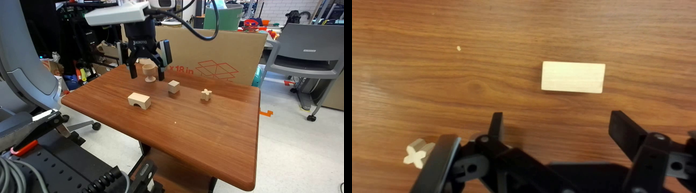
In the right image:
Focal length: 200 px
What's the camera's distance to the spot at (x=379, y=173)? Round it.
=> 29 cm
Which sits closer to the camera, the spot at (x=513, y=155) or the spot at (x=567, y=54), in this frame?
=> The spot at (x=513, y=155)
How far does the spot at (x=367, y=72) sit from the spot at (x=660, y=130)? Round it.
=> 37 cm
